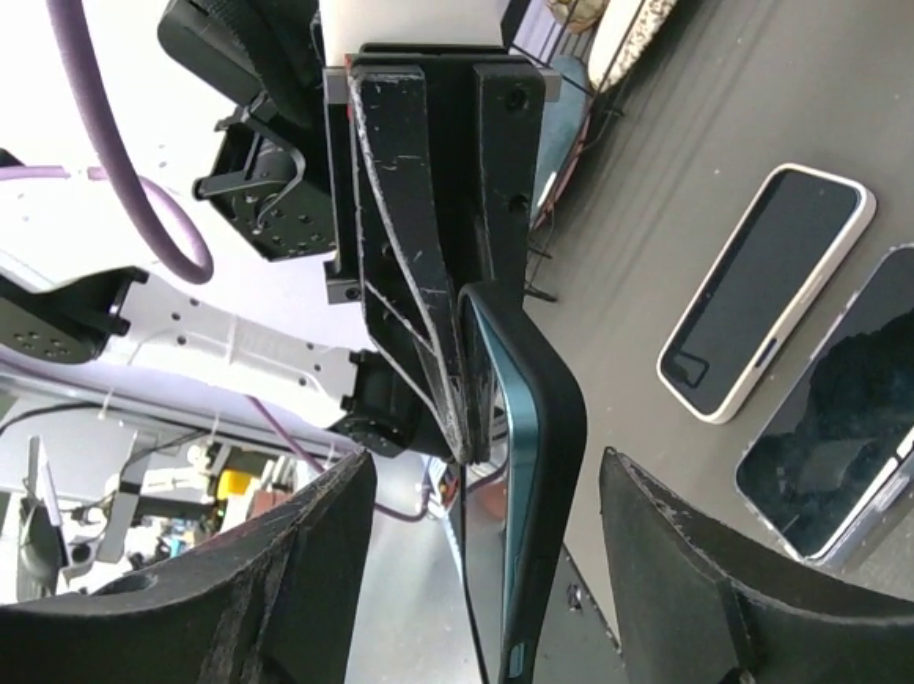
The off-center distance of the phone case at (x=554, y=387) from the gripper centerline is 15 millimeters to the right.
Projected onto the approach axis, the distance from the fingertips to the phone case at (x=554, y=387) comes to 9 millimeters.
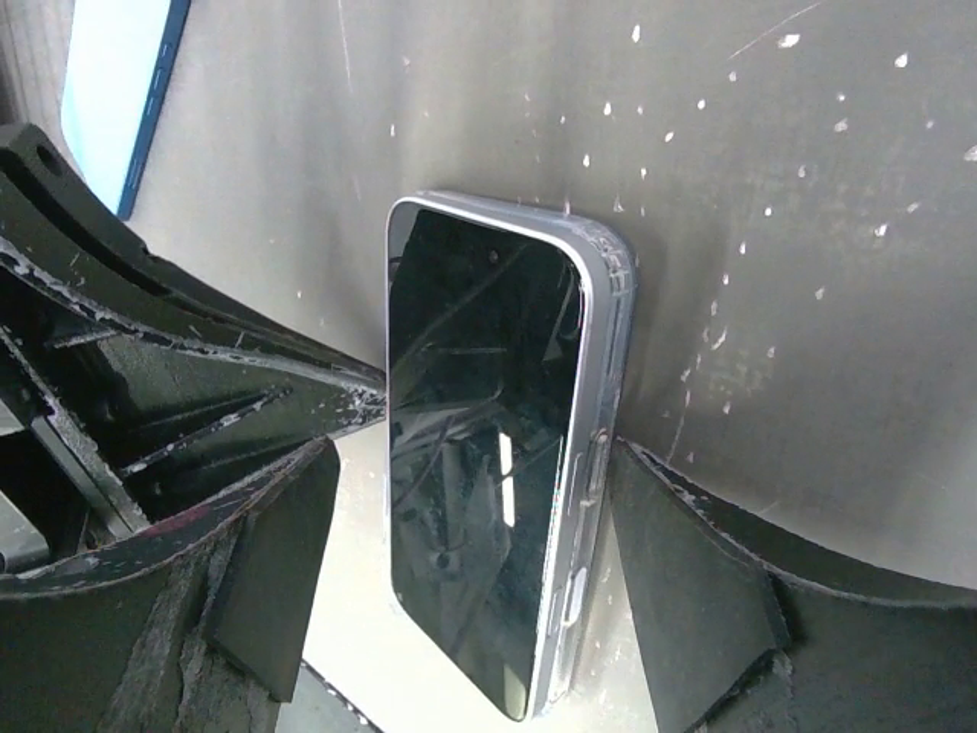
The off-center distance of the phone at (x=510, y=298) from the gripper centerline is 9 millimeters to the right.
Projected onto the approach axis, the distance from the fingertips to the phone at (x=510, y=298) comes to 19 millimeters.
